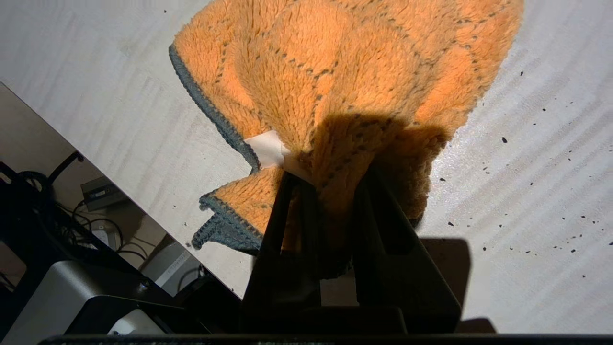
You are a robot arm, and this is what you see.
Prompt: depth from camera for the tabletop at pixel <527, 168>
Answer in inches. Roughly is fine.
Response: 6 in.

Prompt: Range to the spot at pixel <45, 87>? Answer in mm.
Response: 190 mm.

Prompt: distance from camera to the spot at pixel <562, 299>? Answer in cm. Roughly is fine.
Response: 16 cm.

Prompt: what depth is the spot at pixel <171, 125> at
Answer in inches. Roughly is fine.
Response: 7 in.

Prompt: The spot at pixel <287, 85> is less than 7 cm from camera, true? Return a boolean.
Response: False

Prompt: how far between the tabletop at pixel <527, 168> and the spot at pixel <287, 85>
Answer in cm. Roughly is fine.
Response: 12 cm.

